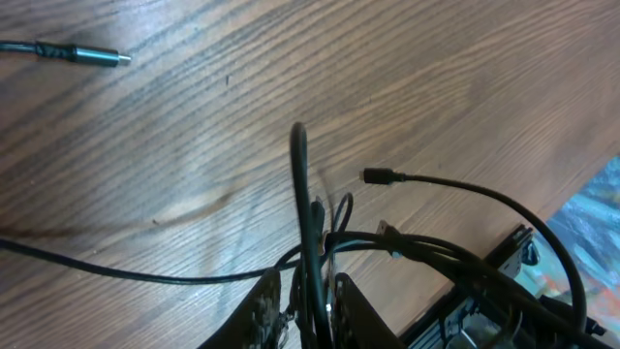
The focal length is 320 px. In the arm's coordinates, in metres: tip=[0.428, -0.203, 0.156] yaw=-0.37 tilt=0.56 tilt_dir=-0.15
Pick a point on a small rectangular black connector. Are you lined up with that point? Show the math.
Small rectangular black connector: at (375, 175)
Spot straight below the gripper: (192, 155)
Gap right in the picture ~ 0.179 m
Gap up in the picture ~ -0.047 m
Picture right, in the arm's axes = (cos(yaw), sin(yaw)) = (cos(-0.37), sin(-0.37)) = (0.932, -0.362)
Picture up, in the arm's axes = (-sin(yaw), cos(yaw)) = (0.362, 0.932)
Move = gap right * picture right + gap up * picture up = 0.179 * (0.932, -0.362) + (-0.047) * (0.362, 0.932) = (0.150, -0.109) m
Target = tip + move = (0.428, -0.203) + (0.150, -0.109) = (0.578, -0.312) m
Length of the move = sqrt(0.150**2 + (-0.109)**2) = 0.185 m
Lined up (within 0.02 m)? 0.185 >= 0.02, so no
